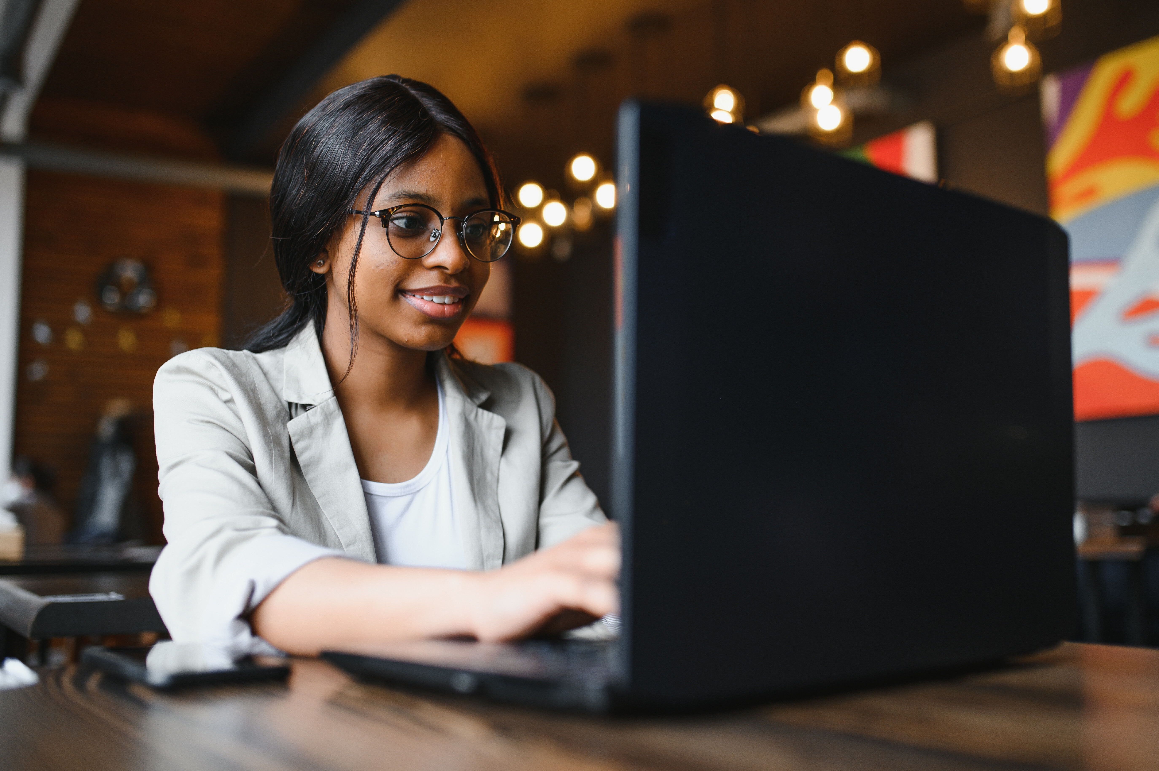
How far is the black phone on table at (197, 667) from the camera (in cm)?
56.7
